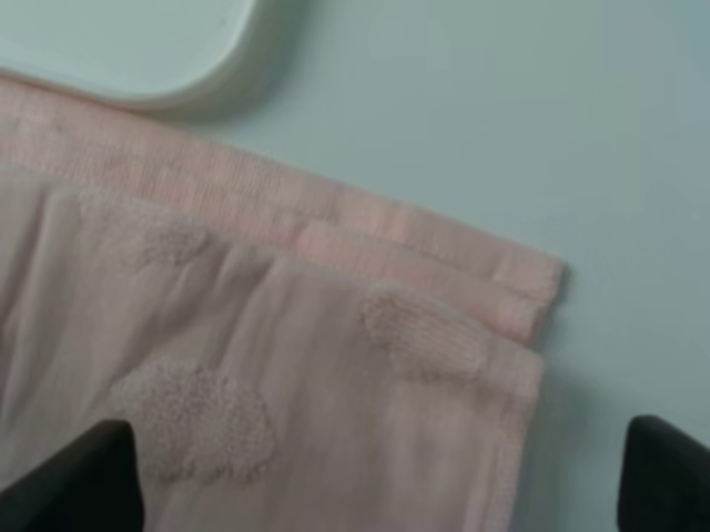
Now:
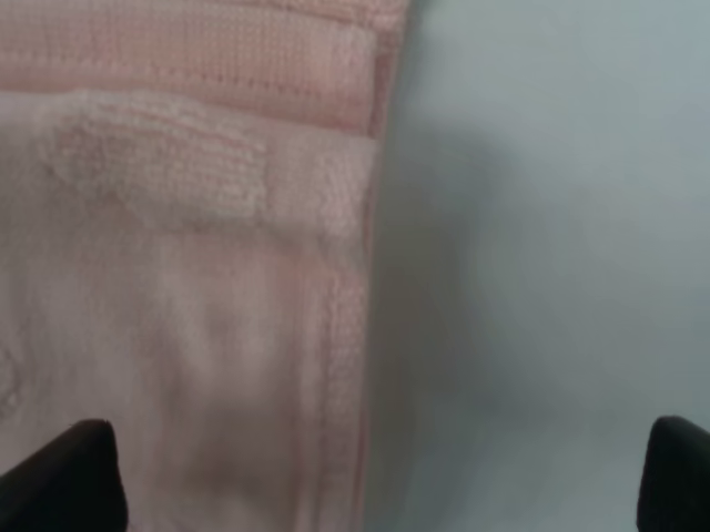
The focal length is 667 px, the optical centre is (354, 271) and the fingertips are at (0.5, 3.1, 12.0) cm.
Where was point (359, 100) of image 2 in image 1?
[522, 338]
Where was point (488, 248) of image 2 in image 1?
[589, 458]
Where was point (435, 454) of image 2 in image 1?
out of view
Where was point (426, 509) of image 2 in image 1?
out of view
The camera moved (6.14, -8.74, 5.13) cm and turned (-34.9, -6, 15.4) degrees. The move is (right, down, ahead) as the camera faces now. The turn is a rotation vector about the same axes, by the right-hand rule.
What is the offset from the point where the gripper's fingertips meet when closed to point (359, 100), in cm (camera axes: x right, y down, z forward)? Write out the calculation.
Match in image 1: (522, 338)
Lens distortion: small
With the camera's turn undone = (522, 338) rotated by (34.9, 6, -15.4) degrees = (586, -175)
Shift in y = -175 - 100 = -275 px
Pixels from centre = -175 - 271 = -446 px
Depth = (focal length * move down - pixels from centre * move ahead) / shift = (667 * (-8.74) - (-446) * 5.13) / (-275) = (-5829.58 - (-2287.98)) / (-275) = -3541.6 / (-275) = 12.9 cm
Right of the camera = (x - centre x) * depth / focal length = (359 - 354) * 12.9 / 667 = 0.1 cm
Down from the camera = (y - centre y) * depth / focal length = (100 - 271) * 12.9 / 667 = -3.3 cm
From the fingertips = (right, down, depth) - fingertips = (0.1, -3.3, 12.9) - (0.5, 3.1, 12.0) = (-0.4, -6.4, 0.9) cm
Between the fingers? no
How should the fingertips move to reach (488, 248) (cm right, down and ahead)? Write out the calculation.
Match in image 1: (589, 458)
Lens distortion: small
With the camera's turn undone = (589, 458) rotated by (34.9, 6, -15.4) degrees = (673, -48)
Shift in y = -48 - 248 = -296 px
Pixels from centre = -48 - 271 = -319 px
Depth = (focal length * move down - pixels from centre * move ahead) / shift = (667 * (-8.74) - (-319) * 5.13) / (-296) = (-5829.58 - (-1636.47)) / (-296) = -4193.11 / (-296) = 14.2 cm
Right of the camera = (x - centre x) * depth / focal length = (488 - 354) * 14.2 / 667 = 2.9 cm
Down from the camera = (y - centre y) * depth / focal length = (248 - 271) * 14.2 / 667 = -0.5 cm
From the fingertips = (right, down, depth) - fingertips = (2.9, -0.5, 14.2) - (0.5, 3.1, 12.0) = (2.4, -3.6, 2.2) cm
Between the fingers? no
